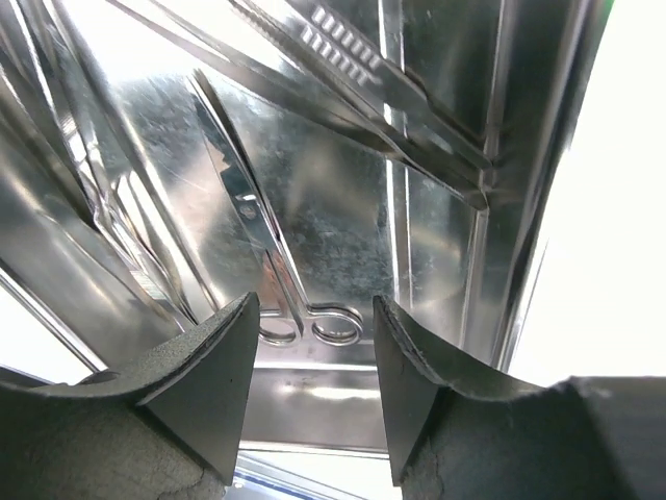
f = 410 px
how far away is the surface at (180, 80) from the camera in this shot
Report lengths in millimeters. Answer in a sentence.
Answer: The estimated depth of the surface at (180, 80) from the camera is 121 millimeters.
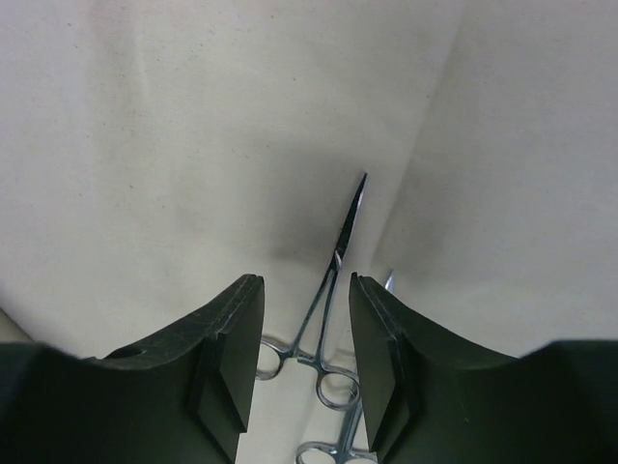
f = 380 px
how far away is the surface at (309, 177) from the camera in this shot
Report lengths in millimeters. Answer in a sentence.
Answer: The estimated depth of the surface at (309, 177) from the camera is 150 millimeters.
